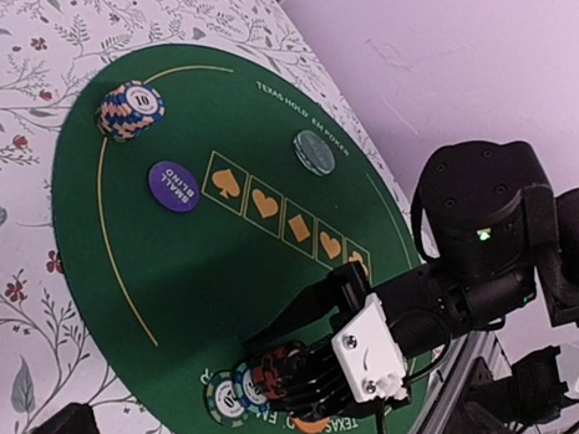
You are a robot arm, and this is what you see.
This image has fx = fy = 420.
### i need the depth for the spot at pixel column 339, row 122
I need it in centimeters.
Depth: 62.1 cm.

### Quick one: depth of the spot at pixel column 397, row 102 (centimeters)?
69.7 cm or so.

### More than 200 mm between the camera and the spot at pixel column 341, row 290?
yes

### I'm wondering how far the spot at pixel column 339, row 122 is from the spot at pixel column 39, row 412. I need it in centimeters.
roughly 54.2 cm

